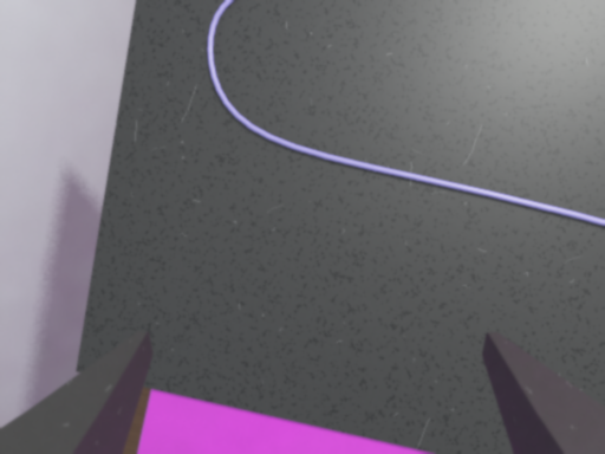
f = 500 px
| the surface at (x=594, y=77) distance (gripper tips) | 314 millimeters. |
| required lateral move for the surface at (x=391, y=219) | Right. |
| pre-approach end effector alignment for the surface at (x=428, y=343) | Right by 83 millimeters, down by 151 millimeters. |
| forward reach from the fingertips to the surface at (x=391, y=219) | 215 millimeters. |
